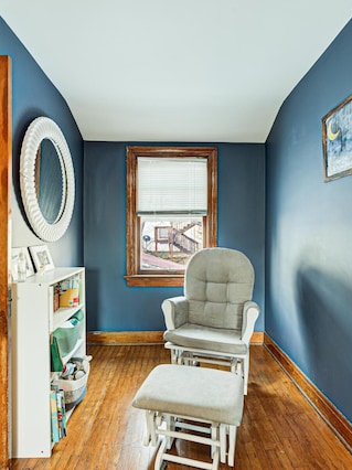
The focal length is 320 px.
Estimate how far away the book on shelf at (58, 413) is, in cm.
190.4
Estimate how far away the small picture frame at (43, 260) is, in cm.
237.1
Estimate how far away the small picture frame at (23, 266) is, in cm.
205.3
